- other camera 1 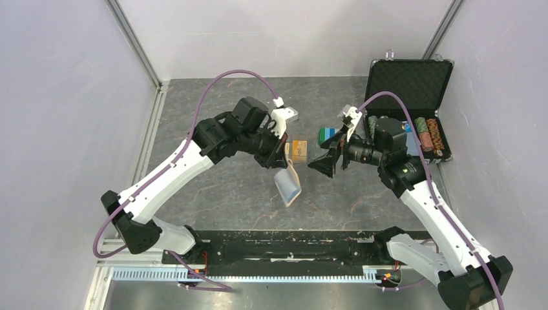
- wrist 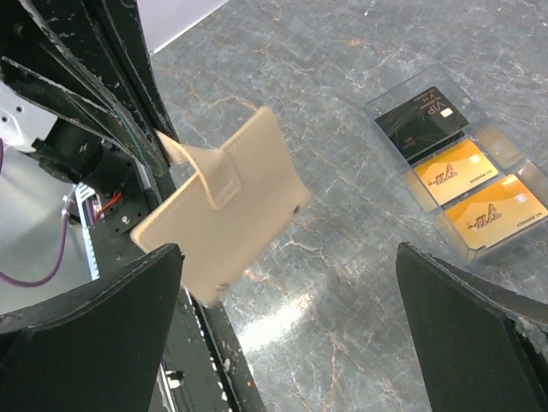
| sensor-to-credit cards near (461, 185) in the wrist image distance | 39.0 centimetres. |
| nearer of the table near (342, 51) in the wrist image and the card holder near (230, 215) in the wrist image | The card holder. |
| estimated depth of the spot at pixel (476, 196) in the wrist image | 36.2 centimetres. |
